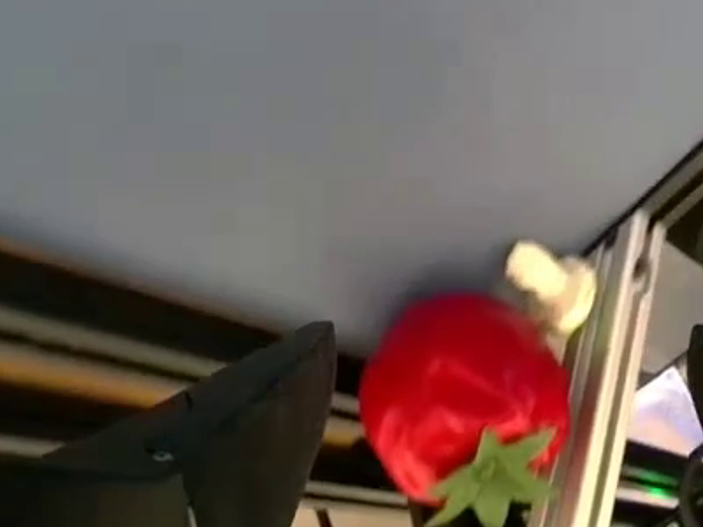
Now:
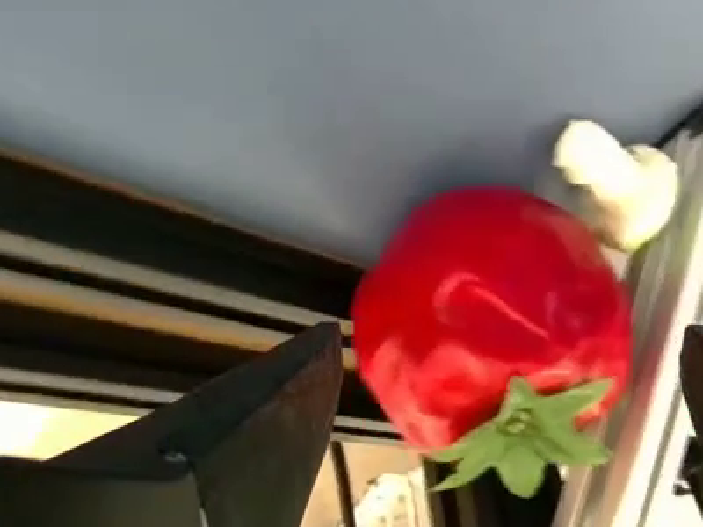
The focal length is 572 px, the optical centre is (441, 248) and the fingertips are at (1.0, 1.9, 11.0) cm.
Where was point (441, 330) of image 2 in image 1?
[430, 398]
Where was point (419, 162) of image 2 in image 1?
[407, 275]
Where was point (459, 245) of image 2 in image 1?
[440, 336]
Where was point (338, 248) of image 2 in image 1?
[346, 343]
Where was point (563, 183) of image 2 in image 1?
[513, 289]
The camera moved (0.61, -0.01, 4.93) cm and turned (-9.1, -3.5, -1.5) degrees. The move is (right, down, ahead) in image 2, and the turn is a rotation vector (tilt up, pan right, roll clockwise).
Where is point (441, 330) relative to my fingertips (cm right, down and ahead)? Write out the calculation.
In image 1: (430, 398)
Lens distortion: small
With the camera's turn undone = (430, 398) rotated by (9.1, 3.5, 1.5) degrees = (462, 304)
Shift in y = 304 − 330 = -26 px
Pixels from centre = 304 − 248 = 56 px
Depth = (focal length × move down − pixels from centre × move ahead) / shift = (572 × (-0.01) − 56 × 4.93) / (-26) = (-5.72 − 276.08) / (-26) = -281.8 / (-26) = 10.8 cm
Right of the camera = (x − centre x) × depth / focal length = (441 − 441) × 10.8 / 572 = 0.0 cm
Down from the camera = (y − centre y) × depth / focal length = (330 − 248) × 10.8 / 572 = 1.5 cm
From the fingertips = (right, down, depth) − fingertips = (0.0, 1.5, 10.8) − (1.0, 1.9, 11.0) = (-1.0, -0.4, -0.2) cm
Would closing now pinch that exact spot? yes
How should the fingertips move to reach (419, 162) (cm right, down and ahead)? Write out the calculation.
In image 1: (407, 275)
Lens distortion: small
With the camera's turn undone = (407, 275) rotated by (9.1, 3.5, 1.5) degrees = (442, 183)
Shift in x = 442 − 419 = 23 px
Pixels from centre = 442 − 441 = 1 px
Depth = (focal length × move right − pixels from centre × move ahead) / shift = (572 × 0.61 − 1 × 4.93) / 23 = (348.92 − 4.93) / 23 = 343.99 / 23 = 15.0 cm
Right of the camera = (x − centre x) × depth / focal length = (419 − 441) × 15.0 / 572 = -0.6 cm
Down from the camera = (y − centre y) × depth / focal length = (162 − 248) × 15.0 / 572 = -2.3 cm
From the fingertips = (right, down, depth) − fingertips = (-0.6, -2.3, 15.0) − (1.0, 1.9, 11.0) = (-1.6, -4.2, 4.0) cm
Would closing now pinch that exact spot? no
